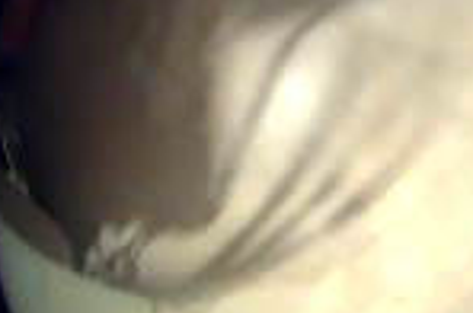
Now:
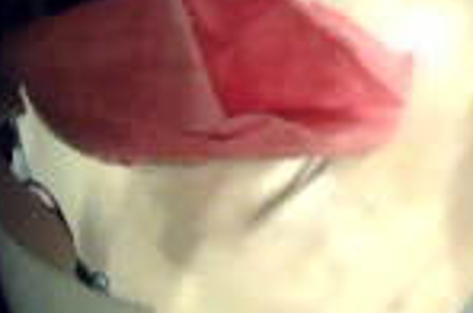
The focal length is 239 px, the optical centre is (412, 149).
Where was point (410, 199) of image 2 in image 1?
out of view
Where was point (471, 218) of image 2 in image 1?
out of view
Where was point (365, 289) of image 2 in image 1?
out of view
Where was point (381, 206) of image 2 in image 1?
out of view
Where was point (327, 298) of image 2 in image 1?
out of view
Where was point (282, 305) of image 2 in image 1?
out of view
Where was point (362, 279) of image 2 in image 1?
out of view
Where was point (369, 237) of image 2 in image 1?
out of view
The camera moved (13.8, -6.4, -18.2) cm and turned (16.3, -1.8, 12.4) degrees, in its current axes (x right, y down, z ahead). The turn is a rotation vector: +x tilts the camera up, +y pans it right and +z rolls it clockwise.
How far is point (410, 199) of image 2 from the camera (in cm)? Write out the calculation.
Same point in image 1: out of view, so can't triangulate
Estimated depth ≈ 31.1 cm
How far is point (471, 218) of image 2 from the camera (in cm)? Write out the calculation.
Same point in image 1: out of view, so can't triangulate
Estimated depth ≈ 35.8 cm
